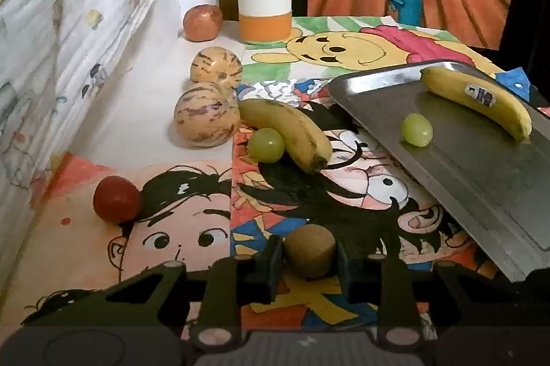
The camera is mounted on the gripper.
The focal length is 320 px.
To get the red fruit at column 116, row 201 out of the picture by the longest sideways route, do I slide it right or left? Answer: Right.
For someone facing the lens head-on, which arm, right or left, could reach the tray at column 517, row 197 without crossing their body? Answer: Left.
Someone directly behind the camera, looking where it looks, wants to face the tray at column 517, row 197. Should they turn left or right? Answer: Right.
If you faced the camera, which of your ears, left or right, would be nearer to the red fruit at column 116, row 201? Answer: Right.
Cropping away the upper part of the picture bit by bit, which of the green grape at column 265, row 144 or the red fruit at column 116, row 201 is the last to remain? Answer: The red fruit.
